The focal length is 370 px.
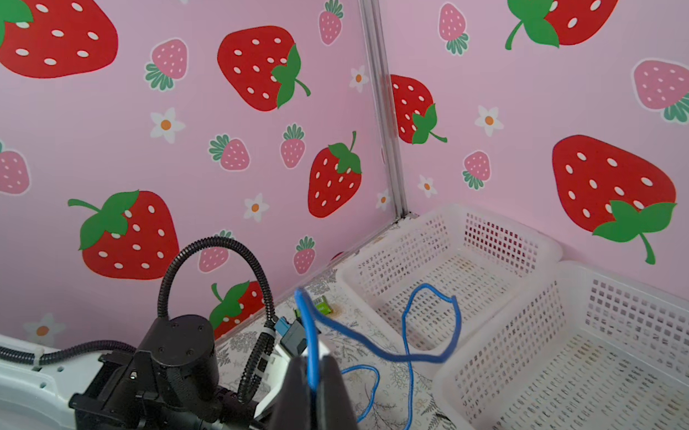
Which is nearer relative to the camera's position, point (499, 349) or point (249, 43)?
point (499, 349)

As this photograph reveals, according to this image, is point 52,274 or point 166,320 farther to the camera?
point 52,274

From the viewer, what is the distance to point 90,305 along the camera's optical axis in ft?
2.264

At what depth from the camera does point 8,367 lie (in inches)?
14.35

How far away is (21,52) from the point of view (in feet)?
1.673

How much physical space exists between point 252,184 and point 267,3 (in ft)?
1.189

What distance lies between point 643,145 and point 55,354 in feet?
2.671

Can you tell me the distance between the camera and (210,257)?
31.84 inches

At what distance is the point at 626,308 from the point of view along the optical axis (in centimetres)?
62.0

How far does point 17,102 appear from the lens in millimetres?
527

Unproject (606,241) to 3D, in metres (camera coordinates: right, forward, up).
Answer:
(0.457, 0.705, -0.038)

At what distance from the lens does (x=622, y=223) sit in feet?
2.195

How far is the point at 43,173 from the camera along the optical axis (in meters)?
0.578

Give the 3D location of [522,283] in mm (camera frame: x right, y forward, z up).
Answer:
(288, 653, -99)

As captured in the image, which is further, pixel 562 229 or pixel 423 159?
pixel 423 159

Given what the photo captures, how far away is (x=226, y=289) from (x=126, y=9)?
57.1 cm

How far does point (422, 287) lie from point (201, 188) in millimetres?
501
